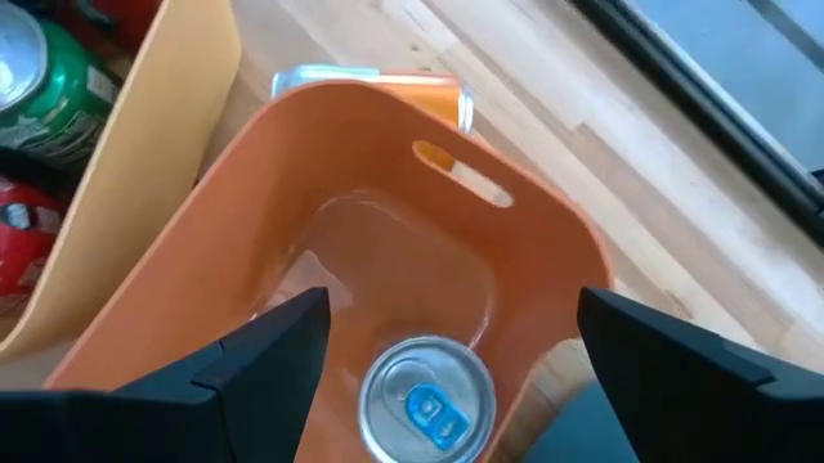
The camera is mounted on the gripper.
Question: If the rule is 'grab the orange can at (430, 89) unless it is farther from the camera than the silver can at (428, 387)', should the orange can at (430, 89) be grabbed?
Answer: No

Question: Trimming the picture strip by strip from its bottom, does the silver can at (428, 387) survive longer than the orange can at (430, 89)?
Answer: No

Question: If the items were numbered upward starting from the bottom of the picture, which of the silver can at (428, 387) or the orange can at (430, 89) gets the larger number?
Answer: The orange can

